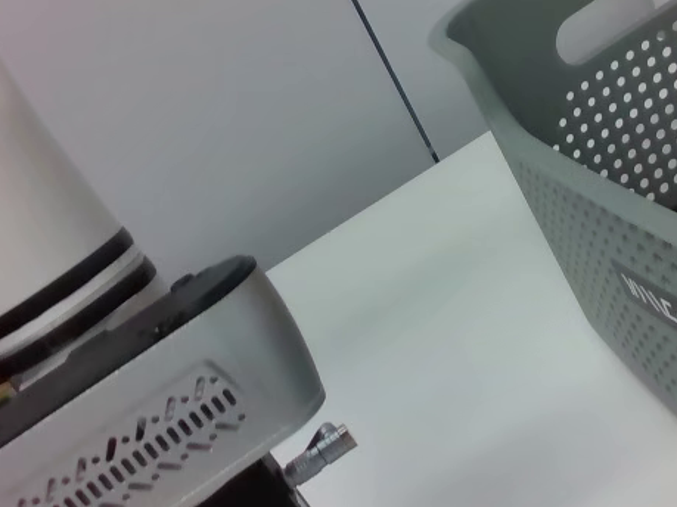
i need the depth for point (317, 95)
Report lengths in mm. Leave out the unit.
790
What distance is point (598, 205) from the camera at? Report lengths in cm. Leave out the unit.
32.7
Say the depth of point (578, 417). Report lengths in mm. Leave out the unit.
447
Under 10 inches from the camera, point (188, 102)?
No
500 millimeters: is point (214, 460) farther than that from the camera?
No
